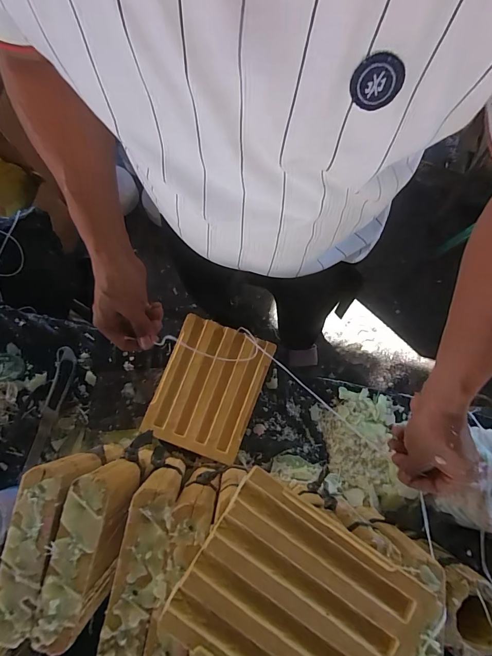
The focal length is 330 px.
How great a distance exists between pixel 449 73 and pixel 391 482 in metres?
0.554

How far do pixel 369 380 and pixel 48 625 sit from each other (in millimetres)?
1287

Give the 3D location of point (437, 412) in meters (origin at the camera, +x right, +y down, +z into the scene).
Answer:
(0.213, 0.094, 0.371)

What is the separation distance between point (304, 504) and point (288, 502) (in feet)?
0.056

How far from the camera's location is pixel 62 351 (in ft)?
1.920

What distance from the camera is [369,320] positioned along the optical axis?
1.449m

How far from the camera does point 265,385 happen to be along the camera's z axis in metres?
0.598

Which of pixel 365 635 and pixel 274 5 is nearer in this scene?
pixel 274 5

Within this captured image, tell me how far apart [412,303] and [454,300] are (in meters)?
1.201

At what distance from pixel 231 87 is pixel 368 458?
55.8cm

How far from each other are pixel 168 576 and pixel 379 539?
22.8cm

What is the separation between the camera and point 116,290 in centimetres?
40.4

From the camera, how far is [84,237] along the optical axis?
1.325 ft

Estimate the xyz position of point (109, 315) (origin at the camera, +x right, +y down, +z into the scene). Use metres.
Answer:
(-0.172, -0.015, 0.422)

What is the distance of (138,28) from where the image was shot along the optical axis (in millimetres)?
174

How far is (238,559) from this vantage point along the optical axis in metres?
0.329

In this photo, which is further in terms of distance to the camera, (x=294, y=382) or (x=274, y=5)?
(x=294, y=382)

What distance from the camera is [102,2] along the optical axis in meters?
0.167

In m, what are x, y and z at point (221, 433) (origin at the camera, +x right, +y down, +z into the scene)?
(-0.041, 0.177, 0.561)

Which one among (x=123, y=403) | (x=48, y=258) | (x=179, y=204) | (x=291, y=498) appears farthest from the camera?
(x=48, y=258)

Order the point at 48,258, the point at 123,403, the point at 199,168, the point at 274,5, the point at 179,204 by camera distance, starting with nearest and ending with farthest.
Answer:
the point at 274,5
the point at 199,168
the point at 179,204
the point at 123,403
the point at 48,258

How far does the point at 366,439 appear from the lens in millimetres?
570

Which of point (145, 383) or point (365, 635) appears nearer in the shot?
point (365, 635)
